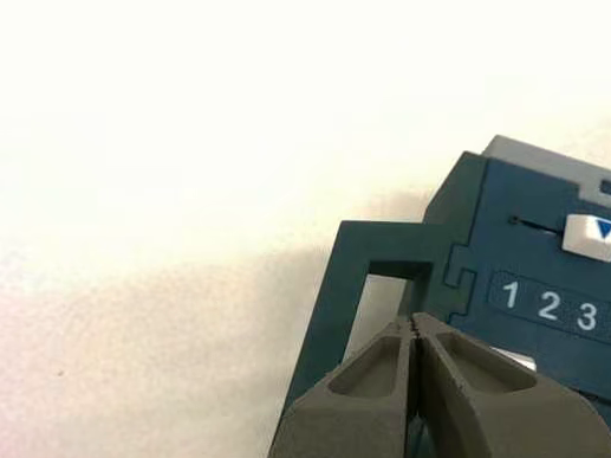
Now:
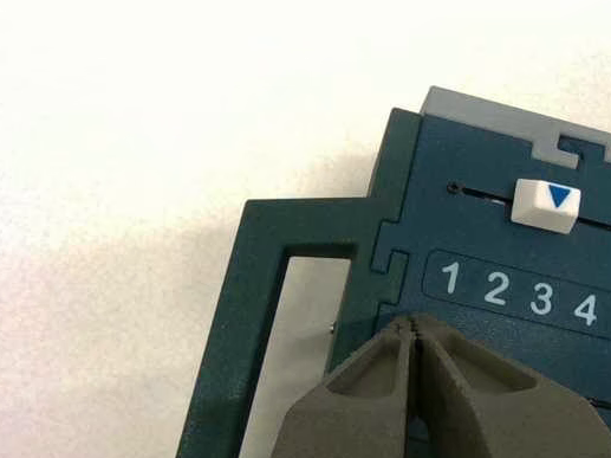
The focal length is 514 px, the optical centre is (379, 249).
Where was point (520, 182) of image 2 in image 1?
[571, 217]
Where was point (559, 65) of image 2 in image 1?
[589, 123]
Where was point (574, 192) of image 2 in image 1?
out of view
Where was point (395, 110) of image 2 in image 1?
[465, 153]
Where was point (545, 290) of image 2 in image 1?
[590, 309]
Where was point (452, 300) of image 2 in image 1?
[512, 313]
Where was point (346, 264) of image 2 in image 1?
[404, 284]
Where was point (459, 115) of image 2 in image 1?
[518, 159]
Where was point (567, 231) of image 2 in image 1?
[610, 259]
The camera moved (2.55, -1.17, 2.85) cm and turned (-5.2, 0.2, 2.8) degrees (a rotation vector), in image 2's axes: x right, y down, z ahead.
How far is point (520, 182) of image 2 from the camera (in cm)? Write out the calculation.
Same point in image 1: (571, 217)
Lens distortion: small
Without the rotation = (571, 217) rotated by (5.2, -0.2, -2.8) degrees = (568, 160)
Disparity in x = 568 − 520 = 48 px
Pixels from centre = 568 − 379 = 189 px
Depth = (focal length × move right − pixels from centre × move ahead) / disparity = (514 × 2.55 − 189 × 2.85) / 48 = (1310.7 − 538.65) / 48 = 772.05 / 48 = 16.1 cm
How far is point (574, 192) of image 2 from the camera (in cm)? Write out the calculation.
Same point in image 1: out of view, so can't triangulate
Estimated depth ≈ 15.1 cm
